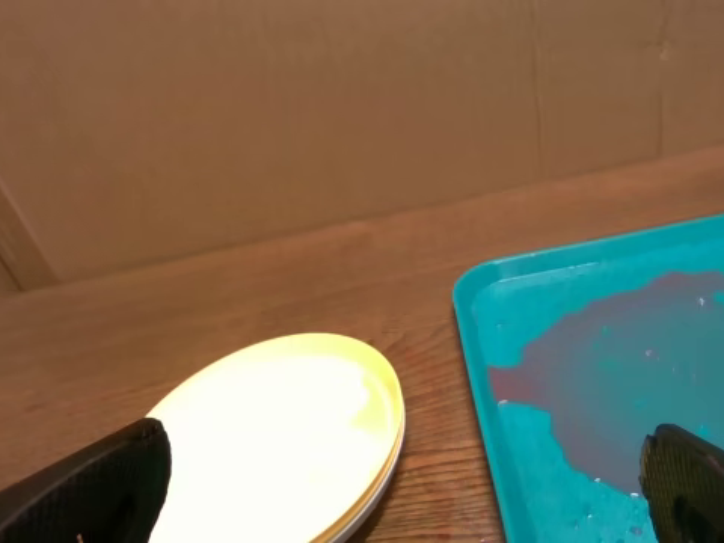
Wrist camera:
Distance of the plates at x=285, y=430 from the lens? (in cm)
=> From where the picture was taken, the plates at x=285, y=430 is about 33.0 cm away.
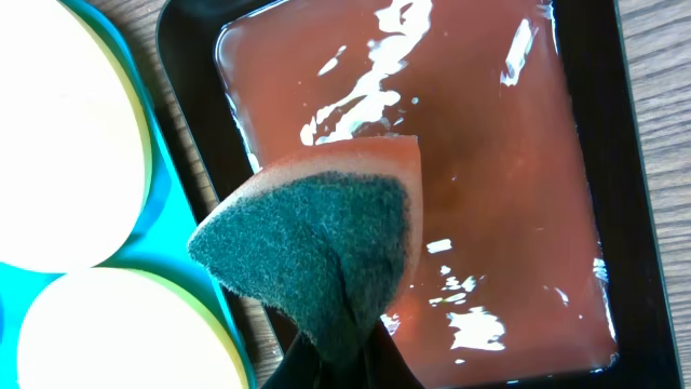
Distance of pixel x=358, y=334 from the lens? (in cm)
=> From where the picture was taken, pixel x=358, y=334 is about 7.1 cm away.
